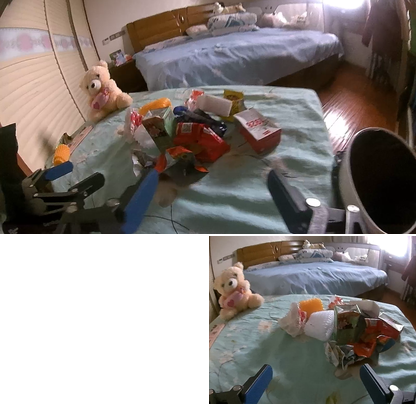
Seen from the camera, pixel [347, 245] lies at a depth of 179.5 centimetres.
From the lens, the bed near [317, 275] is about 63.0 centimetres away.
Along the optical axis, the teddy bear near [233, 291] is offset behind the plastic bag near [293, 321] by 8.5 centimetres.
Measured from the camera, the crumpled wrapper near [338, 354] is 18.4 centimetres away.
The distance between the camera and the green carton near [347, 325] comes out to 21.5 centimetres.
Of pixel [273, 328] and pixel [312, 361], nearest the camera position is pixel [312, 361].
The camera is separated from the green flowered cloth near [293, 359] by 20.9 centimetres.
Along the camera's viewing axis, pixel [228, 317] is 34.5 centimetres out.
